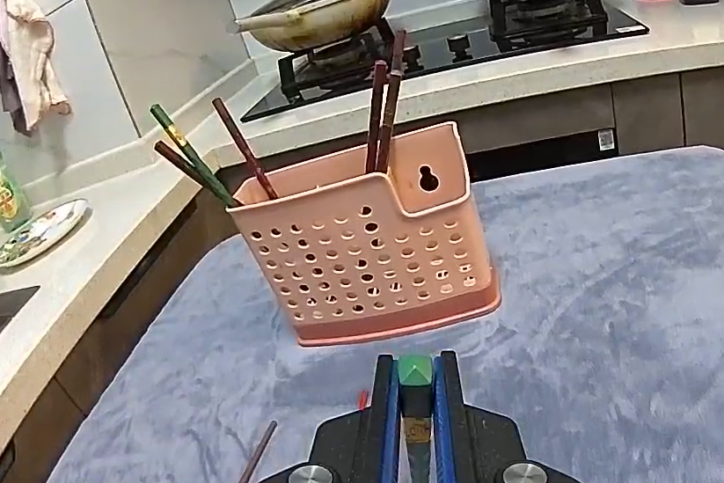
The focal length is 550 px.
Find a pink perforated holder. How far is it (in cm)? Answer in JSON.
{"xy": [359, 256], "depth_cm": 41.4}
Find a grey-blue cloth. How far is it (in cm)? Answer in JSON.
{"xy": [671, 347], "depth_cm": 34.6}
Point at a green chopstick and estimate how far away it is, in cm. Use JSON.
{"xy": [158, 113], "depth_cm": 36.5}
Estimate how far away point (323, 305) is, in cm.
44.7
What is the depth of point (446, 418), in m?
0.096
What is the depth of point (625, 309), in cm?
39.2
